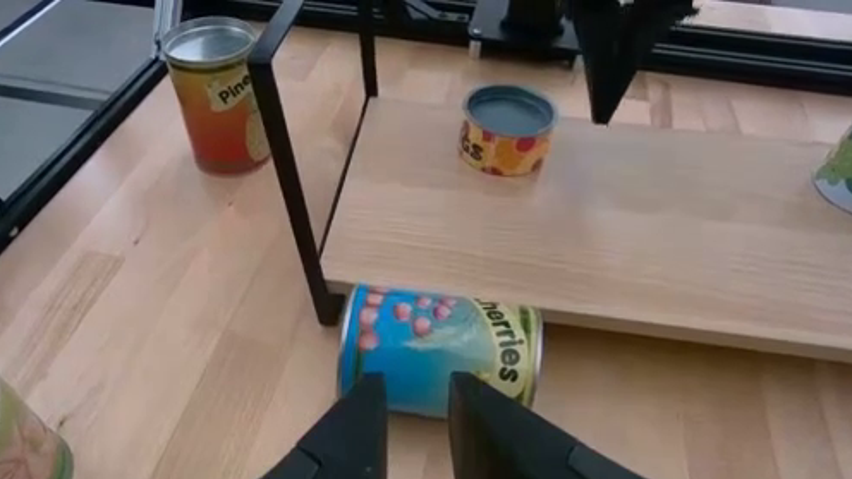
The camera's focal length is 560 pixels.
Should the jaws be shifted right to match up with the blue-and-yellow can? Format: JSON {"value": true}
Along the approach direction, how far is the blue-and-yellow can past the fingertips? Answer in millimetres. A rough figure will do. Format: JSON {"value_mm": 157}
